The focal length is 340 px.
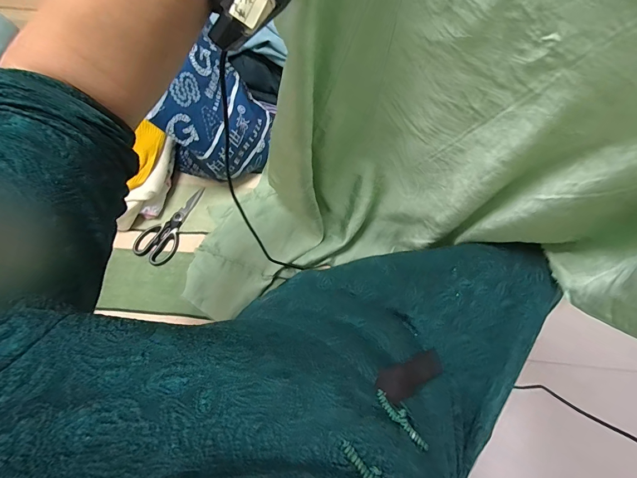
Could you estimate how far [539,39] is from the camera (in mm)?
269

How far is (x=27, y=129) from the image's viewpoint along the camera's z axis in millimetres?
213

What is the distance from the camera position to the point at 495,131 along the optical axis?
1.206 feet

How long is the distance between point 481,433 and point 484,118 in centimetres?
40.4

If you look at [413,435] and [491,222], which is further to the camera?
[491,222]

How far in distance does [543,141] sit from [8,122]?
439 millimetres

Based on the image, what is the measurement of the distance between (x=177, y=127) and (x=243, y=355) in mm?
458

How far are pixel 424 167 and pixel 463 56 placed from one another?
0.604 feet

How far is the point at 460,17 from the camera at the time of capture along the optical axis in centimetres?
29.4

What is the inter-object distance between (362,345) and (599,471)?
1.141m

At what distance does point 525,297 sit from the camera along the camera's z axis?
1.636 feet

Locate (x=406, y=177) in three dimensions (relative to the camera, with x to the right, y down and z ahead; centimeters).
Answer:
(14.4, -9.9, 55.0)

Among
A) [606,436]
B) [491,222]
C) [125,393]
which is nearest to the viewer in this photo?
[125,393]

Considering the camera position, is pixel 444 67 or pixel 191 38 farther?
pixel 444 67

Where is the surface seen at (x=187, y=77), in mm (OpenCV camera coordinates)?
(-216, -265, 554)

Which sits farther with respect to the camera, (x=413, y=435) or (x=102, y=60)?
(x=413, y=435)

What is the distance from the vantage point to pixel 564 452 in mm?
1049

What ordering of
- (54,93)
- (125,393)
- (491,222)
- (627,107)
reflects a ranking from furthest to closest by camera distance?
(491,222)
(627,107)
(54,93)
(125,393)

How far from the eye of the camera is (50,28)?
228 millimetres

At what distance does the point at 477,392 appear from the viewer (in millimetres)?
478

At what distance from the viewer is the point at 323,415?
0.775 ft

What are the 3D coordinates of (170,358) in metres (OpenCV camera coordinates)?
(-0.086, 0.070, 0.197)

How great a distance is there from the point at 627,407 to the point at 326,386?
1.300 m
